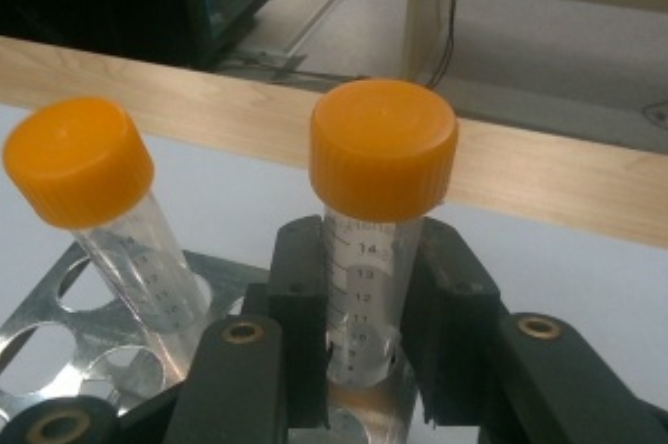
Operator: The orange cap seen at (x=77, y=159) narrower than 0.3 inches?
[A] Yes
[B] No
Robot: B
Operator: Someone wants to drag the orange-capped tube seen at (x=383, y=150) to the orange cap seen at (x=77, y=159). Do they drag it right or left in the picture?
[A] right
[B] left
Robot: B
